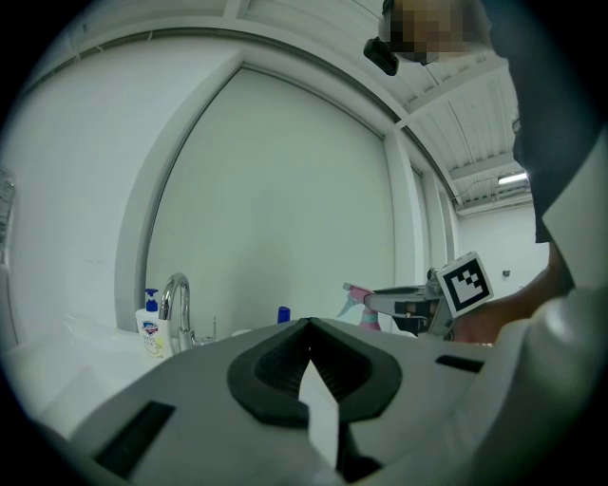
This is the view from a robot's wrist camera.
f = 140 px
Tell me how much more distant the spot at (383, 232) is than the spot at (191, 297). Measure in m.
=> Around 0.556 m.
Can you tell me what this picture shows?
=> A wide, fisheye view from a gripper shows a white room with a tap, some bottles, and a person standing on the right beside a device with a patterned tag.
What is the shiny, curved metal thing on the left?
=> It is a tap.
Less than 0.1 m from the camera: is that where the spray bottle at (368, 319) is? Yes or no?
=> No.
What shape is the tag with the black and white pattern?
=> Square
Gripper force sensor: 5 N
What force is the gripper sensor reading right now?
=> 5 N
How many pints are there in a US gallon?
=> 8 pints
